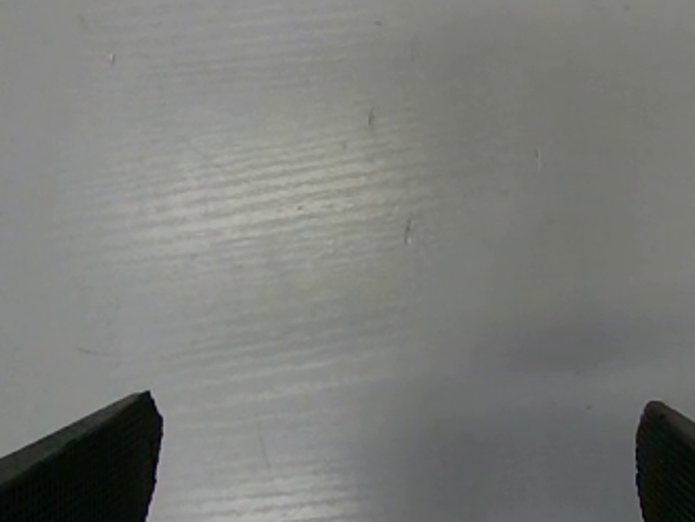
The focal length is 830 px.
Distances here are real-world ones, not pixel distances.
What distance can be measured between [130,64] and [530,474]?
0.197m

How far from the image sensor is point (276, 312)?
28.8 cm

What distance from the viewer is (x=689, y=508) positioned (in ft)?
0.362

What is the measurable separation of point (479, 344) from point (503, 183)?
0.183 feet

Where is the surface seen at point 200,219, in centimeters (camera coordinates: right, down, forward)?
(-5.0, -1.4, 29.1)

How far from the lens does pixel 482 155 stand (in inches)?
11.19

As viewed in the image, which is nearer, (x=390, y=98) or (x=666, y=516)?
(x=666, y=516)

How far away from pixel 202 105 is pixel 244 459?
12.2cm

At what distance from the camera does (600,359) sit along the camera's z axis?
279 millimetres

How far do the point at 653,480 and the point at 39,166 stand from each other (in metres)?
0.238

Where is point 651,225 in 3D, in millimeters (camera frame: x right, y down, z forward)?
(105, -12, 279)

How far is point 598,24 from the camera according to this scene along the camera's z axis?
28.2 cm

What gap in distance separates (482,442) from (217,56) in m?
0.160

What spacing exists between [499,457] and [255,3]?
17.7 cm

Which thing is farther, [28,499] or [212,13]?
[212,13]

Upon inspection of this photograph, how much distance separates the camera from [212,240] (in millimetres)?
291

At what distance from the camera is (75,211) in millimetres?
295

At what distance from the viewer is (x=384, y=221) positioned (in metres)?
0.286

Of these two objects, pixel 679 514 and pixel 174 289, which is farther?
pixel 174 289

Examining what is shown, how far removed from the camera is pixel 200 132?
0.958 ft

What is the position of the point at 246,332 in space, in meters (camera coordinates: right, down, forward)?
(-0.034, 0.025, 0.289)
